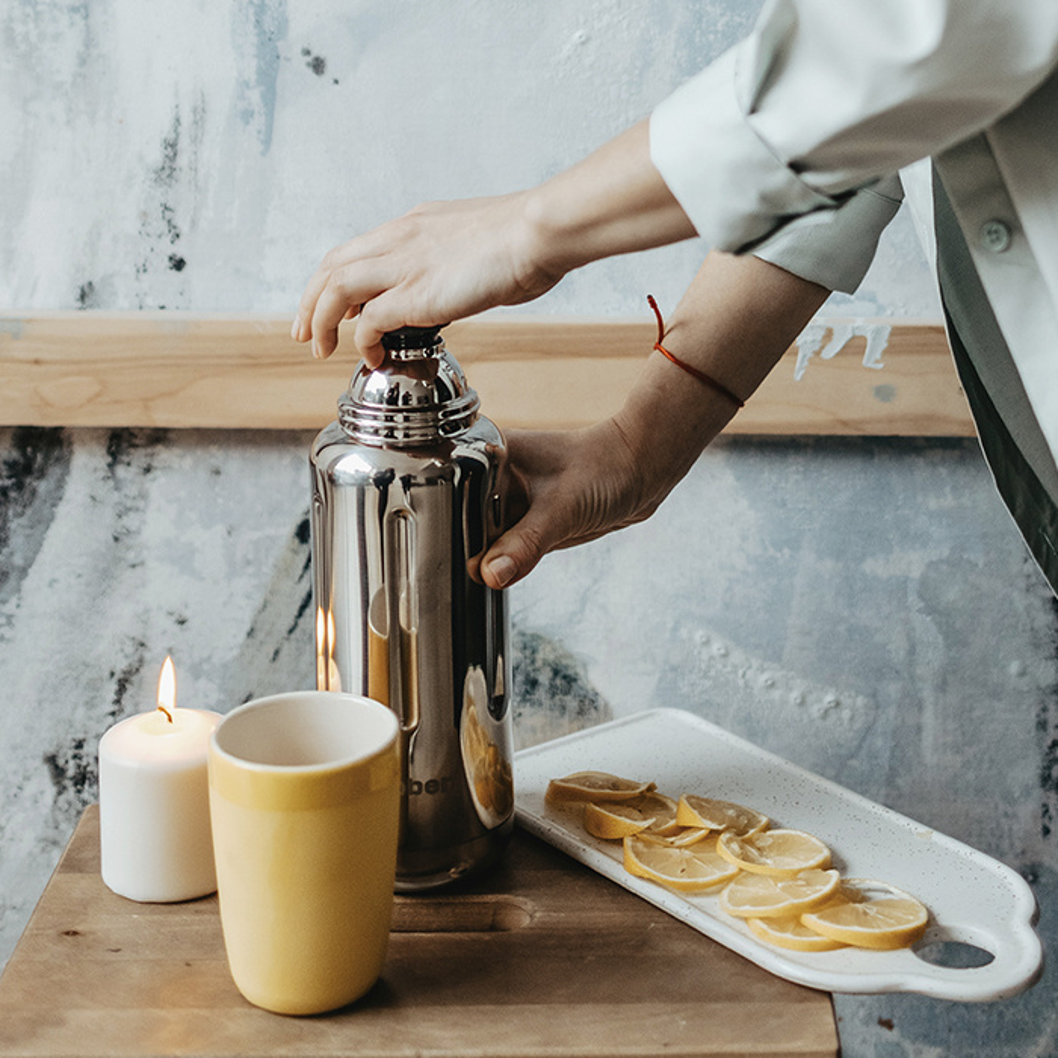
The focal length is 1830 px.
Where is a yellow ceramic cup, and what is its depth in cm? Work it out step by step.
Pixel: (306, 845)
Opposite edges: (303, 1011), (309, 691)
Apparent size = √((309 − 303)² + (1011 − 691)²) = 320 px
Real size ≈ 14.7 cm
Depth = focal length × real size ÷ apparent size = 1830 × 14.7 ÷ 320 = 84.1 cm
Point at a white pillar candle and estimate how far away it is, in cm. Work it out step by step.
Pixel: (157, 801)
Opposite edges: (154, 901), (167, 659)
Apparent size = √((167 − 154)² + (901 − 659)²) = 242 px
Real size ≈ 12.4 cm
Depth = focal length × real size ÷ apparent size = 1830 × 12.4 ÷ 242 = 93.8 cm
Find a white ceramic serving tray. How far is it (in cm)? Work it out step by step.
Pixel: (824, 813)
Opposite edges: (525, 750), (1042, 959)
Apparent size = √((1042 − 525)² + (959 − 750)²) = 558 px
Real size ≈ 29.7 cm
Depth = focal length × real size ÷ apparent size = 1830 × 29.7 ÷ 558 = 97.4 cm
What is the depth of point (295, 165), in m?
1.280
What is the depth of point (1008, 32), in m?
0.744
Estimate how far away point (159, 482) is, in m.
1.339
